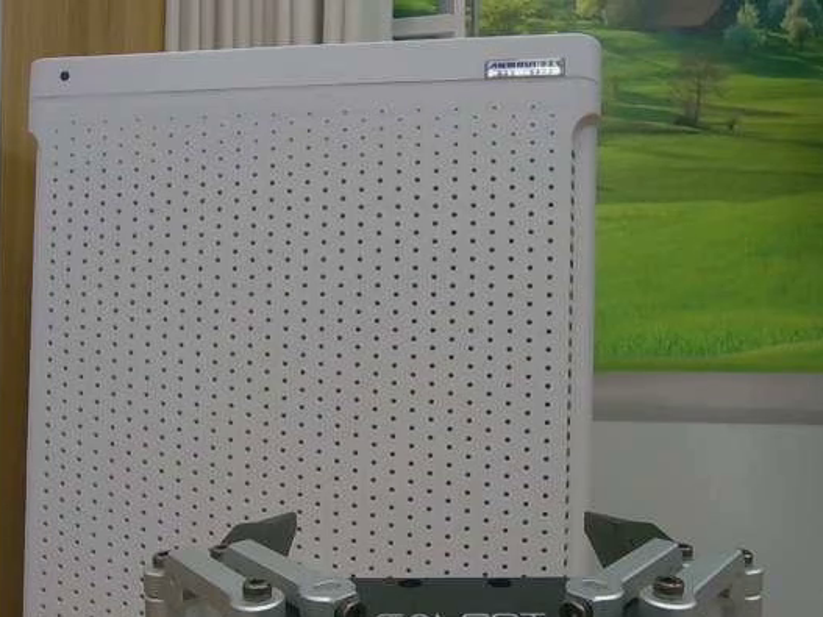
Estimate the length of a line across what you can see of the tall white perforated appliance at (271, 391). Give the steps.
Real span ≈ 53.6 cm
Edge pixels: (32, 388), (589, 397)
Apparent span = sqrt((589 - 32)^2 + (397 - 388)^2) = 557 px
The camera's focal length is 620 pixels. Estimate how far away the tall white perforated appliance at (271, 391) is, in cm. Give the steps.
Depth = focal length * real span / apparent span = 620 * 53.6 / 557 = 59.7 cm
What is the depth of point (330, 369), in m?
0.56
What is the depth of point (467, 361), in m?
0.55
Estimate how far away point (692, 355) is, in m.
1.03
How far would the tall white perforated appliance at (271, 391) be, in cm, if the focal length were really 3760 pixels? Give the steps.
Depth = focal length * real span / apparent span = 3760 * 53.6 / 557 = 361.8 cm
